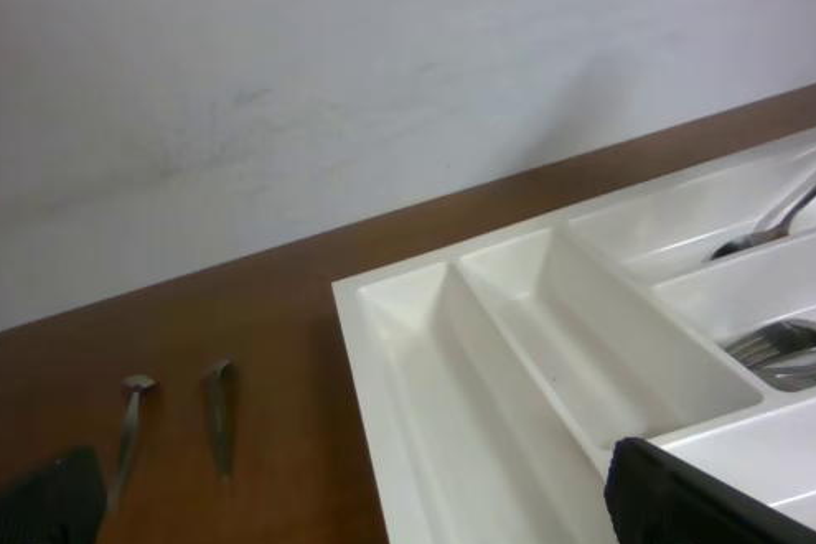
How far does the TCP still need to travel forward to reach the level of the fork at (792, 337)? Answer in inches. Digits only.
7.2
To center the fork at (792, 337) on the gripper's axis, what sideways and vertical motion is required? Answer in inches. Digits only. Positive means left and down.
[-9.5, 3.4]
